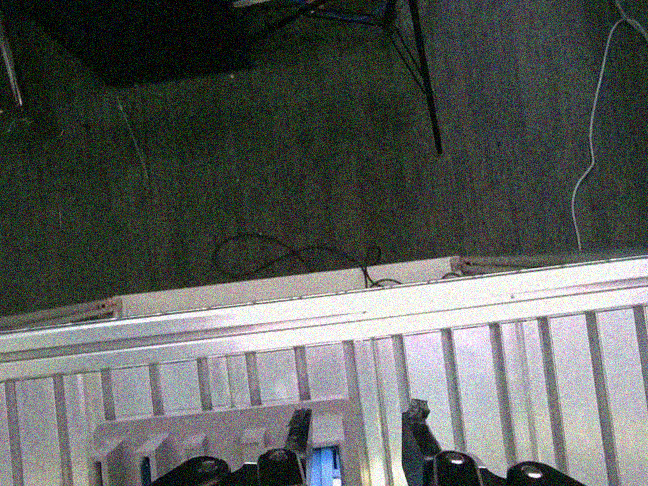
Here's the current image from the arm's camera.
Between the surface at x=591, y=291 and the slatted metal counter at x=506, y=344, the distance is eighty-four millimetres.
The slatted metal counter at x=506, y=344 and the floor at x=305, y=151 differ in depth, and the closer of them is the slatted metal counter.
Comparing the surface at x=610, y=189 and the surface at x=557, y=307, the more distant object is the surface at x=610, y=189.
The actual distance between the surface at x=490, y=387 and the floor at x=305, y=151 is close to eight hundred seventy-six millimetres.
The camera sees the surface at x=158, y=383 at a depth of three hundred eighteen millimetres.
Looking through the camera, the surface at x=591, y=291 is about three hundred twenty-five millimetres away.
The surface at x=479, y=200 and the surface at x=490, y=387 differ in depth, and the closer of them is the surface at x=490, y=387.
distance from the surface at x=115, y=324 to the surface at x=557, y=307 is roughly three hundred fifty-six millimetres
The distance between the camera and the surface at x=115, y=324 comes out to three hundred nineteen millimetres.
